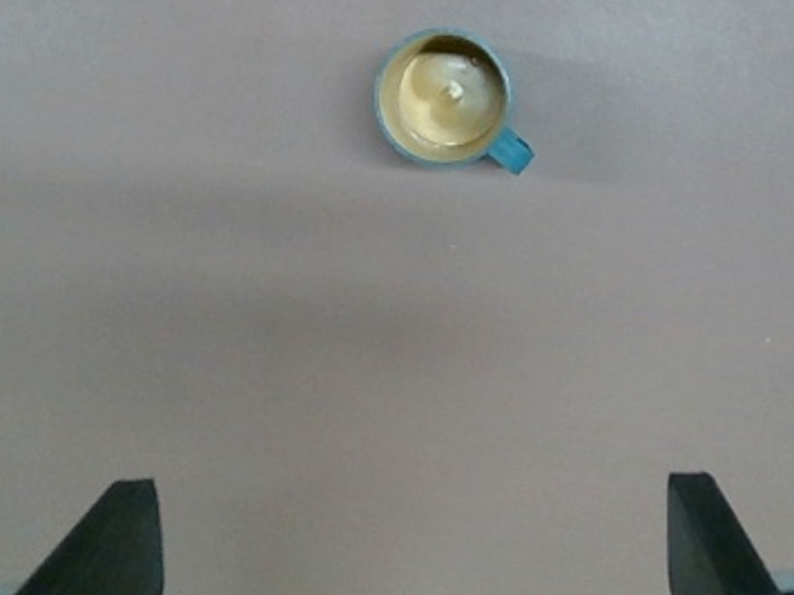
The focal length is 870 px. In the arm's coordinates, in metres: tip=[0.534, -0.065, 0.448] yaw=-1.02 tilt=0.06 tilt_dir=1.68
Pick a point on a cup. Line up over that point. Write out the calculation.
Cup: at (444, 96)
Going straight down, the gripper lands at: (487, 206)
Gap right in the image ≈ -0.028 m
Gap up in the image ≈ 0.076 m
Image right, in the arm's axes = (cos(yaw), sin(yaw)) = (cos(-1.02), sin(-1.02)) = (0.523, -0.852)
Image up, in the arm's axes = (-sin(yaw), cos(yaw)) = (0.852, 0.523)
Move = gap right × image right + gap up × image up = -0.028 × (0.523, -0.852) + 0.076 × (0.852, 0.523) = (0.050, 0.064) m
Target = tip + move = (0.534, -0.065) + (0.050, 0.064) = (0.584, -0.001) m
Length of the move = √(0.050² + 0.064²) = 0.081 m
Lined up to begin with (within 0.02 m)? 0.081 ≥ 0.02, so no
